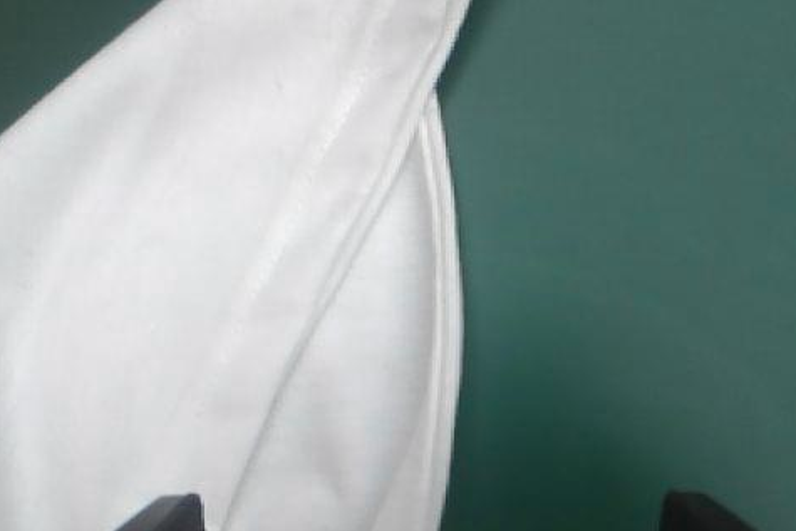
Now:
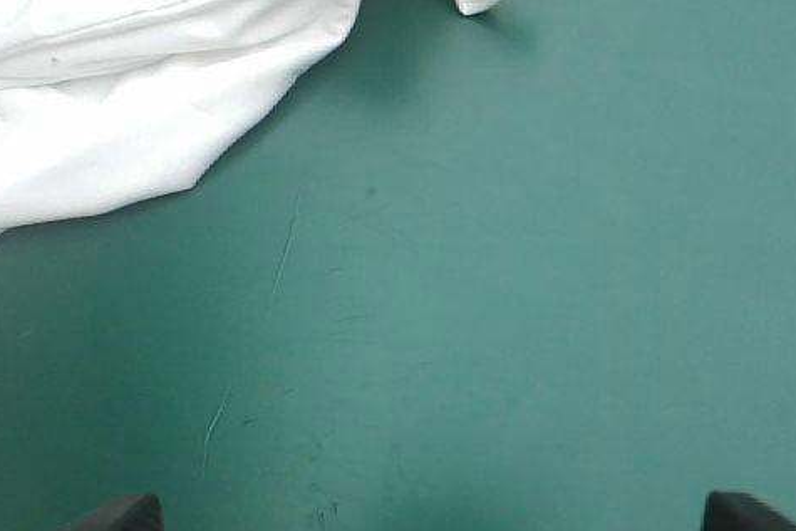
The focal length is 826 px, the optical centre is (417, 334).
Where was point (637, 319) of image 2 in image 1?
out of view
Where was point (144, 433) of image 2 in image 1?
out of view
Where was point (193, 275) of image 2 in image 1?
out of view
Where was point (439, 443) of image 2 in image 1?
out of view
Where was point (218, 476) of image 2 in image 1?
out of view
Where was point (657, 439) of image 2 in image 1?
out of view
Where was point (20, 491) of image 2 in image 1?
out of view
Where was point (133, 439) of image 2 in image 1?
out of view
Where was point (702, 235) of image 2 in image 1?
out of view
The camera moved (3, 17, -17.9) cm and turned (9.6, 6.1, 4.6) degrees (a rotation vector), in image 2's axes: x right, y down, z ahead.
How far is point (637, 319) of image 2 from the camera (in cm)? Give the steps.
In image 1: out of view, so can't triangulate
Depth by eye ≈ 33.4 cm
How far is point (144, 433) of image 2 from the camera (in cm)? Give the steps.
In image 1: out of view, so can't triangulate
Depth by eye ≈ 32.6 cm
